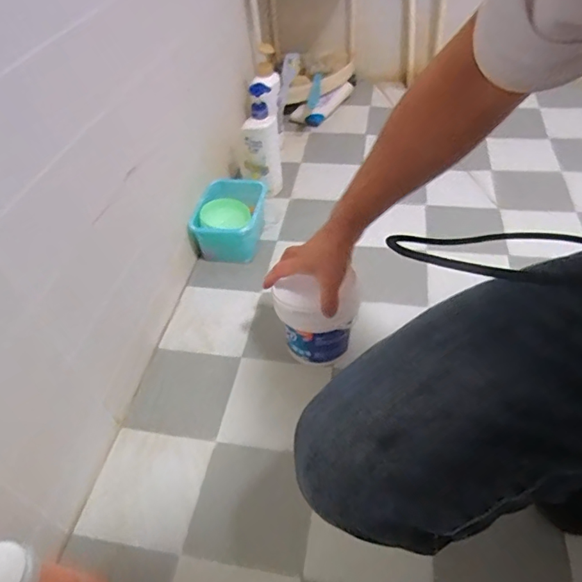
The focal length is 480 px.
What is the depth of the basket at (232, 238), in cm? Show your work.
Edge pixels: (227, 178), (227, 262)
Actual size ≈ 17.4 cm
Apparent size = 262 - 178 = 84 px
Distance from the camera = focal length × actual size / apparent size = 480 × 17.4 / 84 = 99.4 cm
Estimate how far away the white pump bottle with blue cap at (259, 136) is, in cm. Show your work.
Edge pixels: (265, 61), (270, 195)
Actual size ≈ 29.0 cm
Apparent size = √((270 - 265)² + (195 - 61)²) = 134 px
Distance from the camera = focal length × actual size / apparent size = 480 × 29.0 / 134 = 103.9 cm
